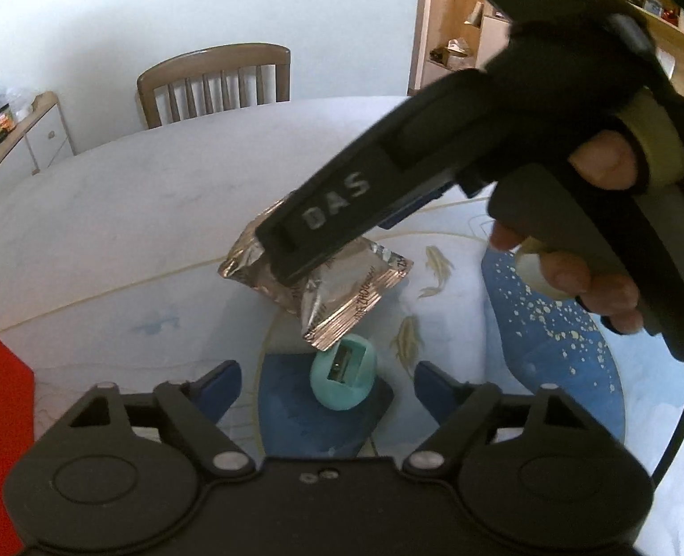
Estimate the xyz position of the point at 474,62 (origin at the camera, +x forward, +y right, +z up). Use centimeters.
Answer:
(208.1, 106.9, 172.5)

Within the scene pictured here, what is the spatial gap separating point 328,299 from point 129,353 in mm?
127

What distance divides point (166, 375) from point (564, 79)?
214 millimetres

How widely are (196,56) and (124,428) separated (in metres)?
0.989

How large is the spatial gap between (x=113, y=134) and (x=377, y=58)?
97.5 centimetres

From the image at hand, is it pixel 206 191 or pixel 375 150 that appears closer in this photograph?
pixel 375 150

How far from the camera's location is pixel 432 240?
0.813 ft

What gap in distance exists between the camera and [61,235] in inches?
9.25

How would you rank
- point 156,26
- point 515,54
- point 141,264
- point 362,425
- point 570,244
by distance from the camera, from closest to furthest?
point 515,54 → point 570,244 → point 362,425 → point 141,264 → point 156,26

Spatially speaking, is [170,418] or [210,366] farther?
[210,366]

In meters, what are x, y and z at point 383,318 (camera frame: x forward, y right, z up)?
(0.198, 0.025, -0.024)

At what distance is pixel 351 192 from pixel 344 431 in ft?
0.386

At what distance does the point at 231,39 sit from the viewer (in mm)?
802

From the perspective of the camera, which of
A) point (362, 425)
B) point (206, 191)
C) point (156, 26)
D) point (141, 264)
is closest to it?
point (362, 425)

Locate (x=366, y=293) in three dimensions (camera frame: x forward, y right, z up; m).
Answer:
(0.186, 0.013, -0.008)

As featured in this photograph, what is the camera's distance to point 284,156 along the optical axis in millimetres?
320

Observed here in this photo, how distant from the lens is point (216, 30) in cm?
75.6

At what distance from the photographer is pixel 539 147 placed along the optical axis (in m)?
0.074

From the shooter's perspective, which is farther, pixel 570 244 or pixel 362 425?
pixel 362 425

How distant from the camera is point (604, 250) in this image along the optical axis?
88 mm

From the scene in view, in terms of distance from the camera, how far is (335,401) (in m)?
0.151

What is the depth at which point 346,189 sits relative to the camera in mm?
88

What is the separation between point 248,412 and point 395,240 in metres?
0.158
